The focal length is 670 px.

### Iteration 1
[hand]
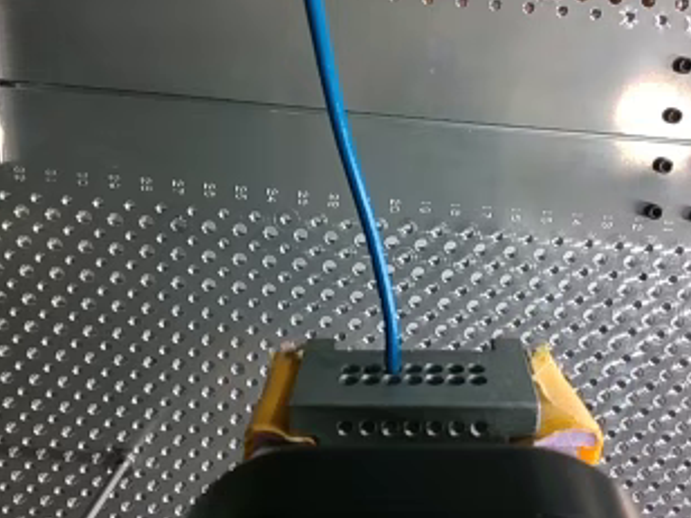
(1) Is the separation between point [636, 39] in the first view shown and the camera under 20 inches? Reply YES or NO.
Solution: YES

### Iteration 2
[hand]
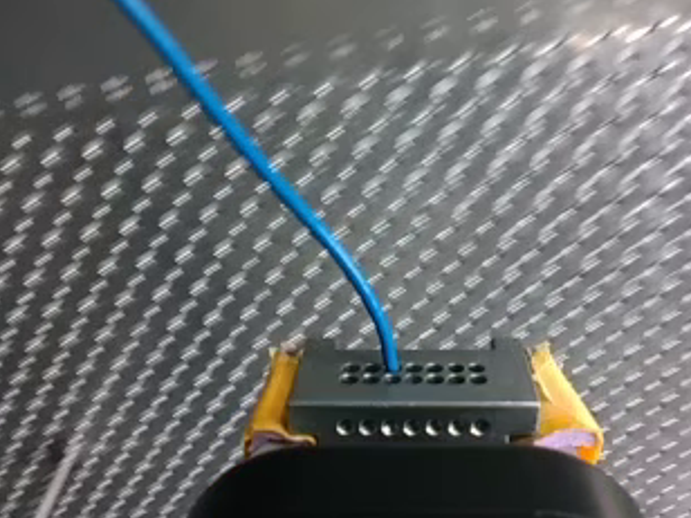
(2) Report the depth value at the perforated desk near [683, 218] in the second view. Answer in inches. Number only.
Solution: 12.6

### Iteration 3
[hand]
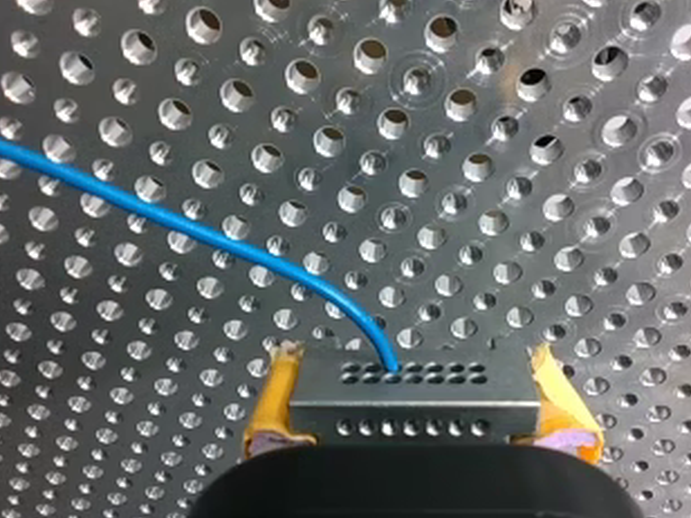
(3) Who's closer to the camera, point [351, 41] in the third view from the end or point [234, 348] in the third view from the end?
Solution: point [351, 41] in the third view from the end
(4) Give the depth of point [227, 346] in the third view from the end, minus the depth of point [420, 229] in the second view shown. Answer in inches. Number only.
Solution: 5.7
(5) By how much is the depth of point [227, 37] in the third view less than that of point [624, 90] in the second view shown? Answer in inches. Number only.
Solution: 4.1
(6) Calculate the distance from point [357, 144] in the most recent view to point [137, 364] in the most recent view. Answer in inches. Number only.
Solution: 5.1
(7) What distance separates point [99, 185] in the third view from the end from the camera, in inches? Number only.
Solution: 17.7
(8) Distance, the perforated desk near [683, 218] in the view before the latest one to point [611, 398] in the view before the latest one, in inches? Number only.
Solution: 4.6
